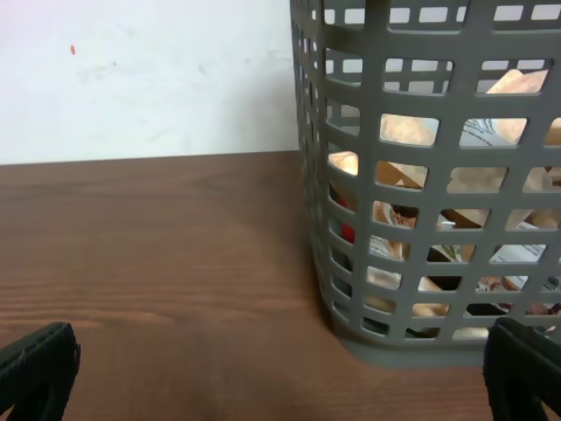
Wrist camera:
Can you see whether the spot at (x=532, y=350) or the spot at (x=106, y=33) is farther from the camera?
spot at (x=106, y=33)
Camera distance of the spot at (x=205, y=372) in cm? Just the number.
27.4
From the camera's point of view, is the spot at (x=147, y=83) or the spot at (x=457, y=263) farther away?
spot at (x=147, y=83)
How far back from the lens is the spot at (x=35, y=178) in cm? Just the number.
53.7
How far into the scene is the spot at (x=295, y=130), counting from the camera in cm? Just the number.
61.1
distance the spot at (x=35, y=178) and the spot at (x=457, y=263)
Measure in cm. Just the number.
56.7
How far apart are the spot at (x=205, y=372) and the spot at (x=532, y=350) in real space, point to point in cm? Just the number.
24.2
